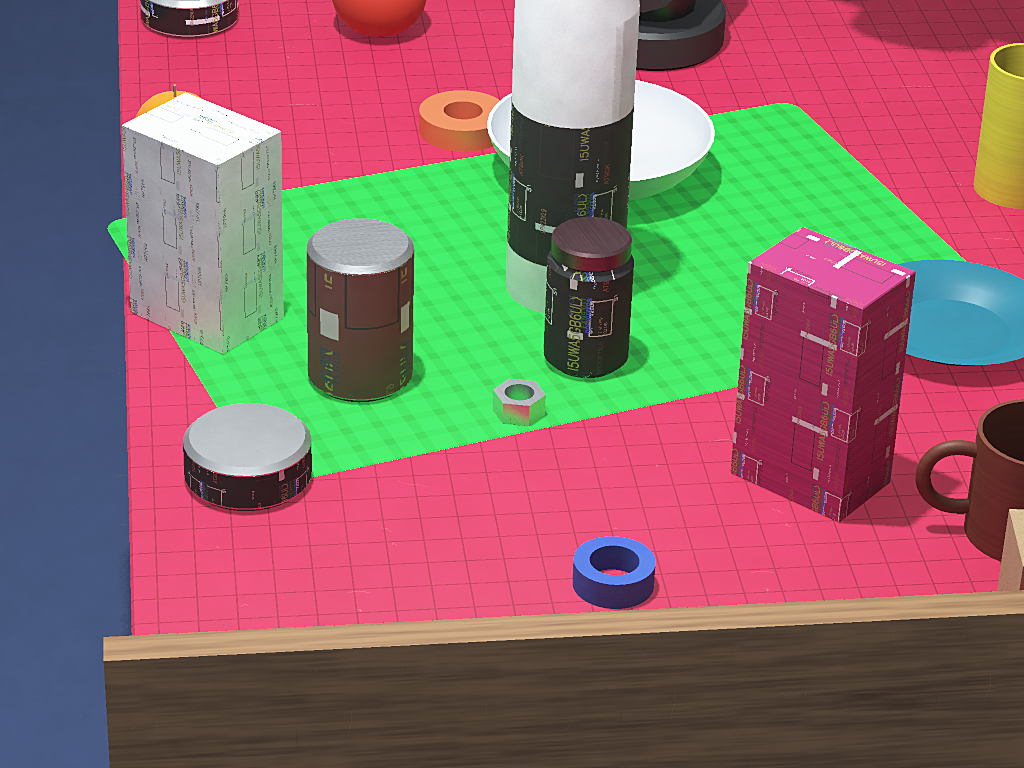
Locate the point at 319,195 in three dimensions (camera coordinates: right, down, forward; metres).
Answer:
(-0.151, -0.148, 2.285)

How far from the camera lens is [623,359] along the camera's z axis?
207.4 cm

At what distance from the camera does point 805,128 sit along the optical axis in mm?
2405

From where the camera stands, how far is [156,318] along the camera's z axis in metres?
2.11

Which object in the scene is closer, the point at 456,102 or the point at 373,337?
the point at 373,337

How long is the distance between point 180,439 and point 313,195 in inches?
13.93

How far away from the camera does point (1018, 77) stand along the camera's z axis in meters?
2.25

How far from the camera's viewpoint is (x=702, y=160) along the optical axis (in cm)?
227.6

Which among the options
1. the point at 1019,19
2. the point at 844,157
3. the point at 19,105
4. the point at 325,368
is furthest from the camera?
the point at 19,105

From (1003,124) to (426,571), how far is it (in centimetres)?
67.3

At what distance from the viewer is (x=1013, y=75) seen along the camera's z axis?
2247mm

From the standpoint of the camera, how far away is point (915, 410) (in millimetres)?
2050

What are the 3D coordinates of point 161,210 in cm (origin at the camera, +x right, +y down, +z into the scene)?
(-24.7, -12.2, 205.8)

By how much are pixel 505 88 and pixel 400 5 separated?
0.12 metres

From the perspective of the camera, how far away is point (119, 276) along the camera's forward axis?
391.3 centimetres

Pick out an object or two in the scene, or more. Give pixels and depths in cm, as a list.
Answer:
- box (204, 221): 203.5 cm

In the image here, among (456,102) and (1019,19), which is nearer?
(456,102)

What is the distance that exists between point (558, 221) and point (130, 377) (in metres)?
0.33
